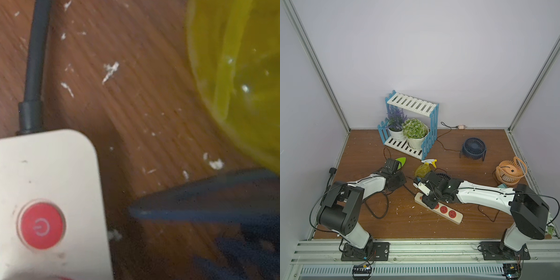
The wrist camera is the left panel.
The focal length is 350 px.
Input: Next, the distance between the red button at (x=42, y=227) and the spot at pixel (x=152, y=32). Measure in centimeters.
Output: Approx. 7.9 cm.
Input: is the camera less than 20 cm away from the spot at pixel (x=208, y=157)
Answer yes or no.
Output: Yes.
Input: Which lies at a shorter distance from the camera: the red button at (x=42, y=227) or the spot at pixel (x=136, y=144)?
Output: The red button at (x=42, y=227).
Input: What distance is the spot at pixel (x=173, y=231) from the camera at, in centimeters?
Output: Approx. 14.1 cm.
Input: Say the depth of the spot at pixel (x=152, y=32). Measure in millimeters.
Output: Approx. 139 mm.
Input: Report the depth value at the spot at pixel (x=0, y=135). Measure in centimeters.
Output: Approx. 12.8 cm.
